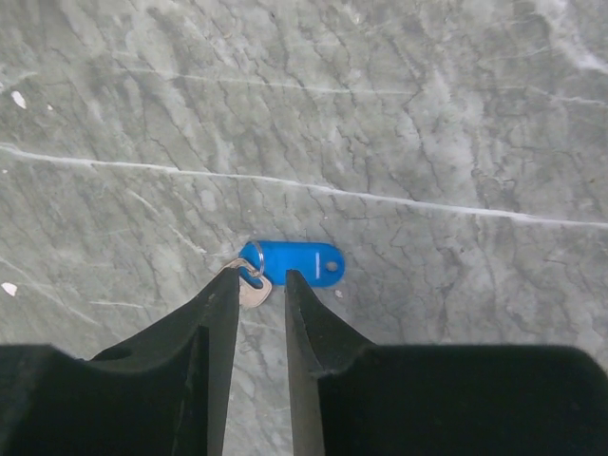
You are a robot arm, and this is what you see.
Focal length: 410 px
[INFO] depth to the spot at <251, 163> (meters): 0.177
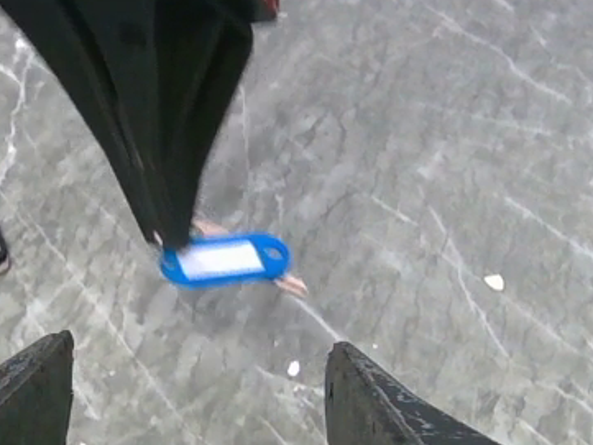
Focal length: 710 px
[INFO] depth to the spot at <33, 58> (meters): 0.487
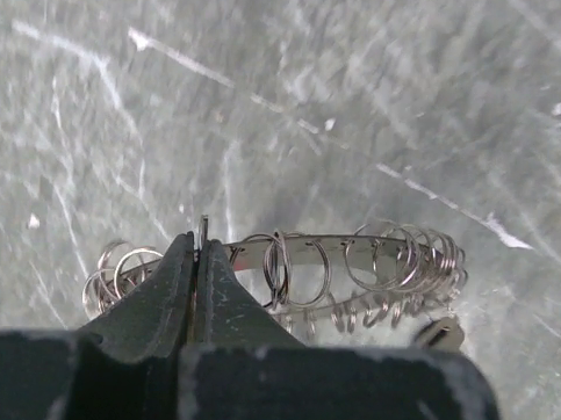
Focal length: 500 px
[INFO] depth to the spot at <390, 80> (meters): 0.351
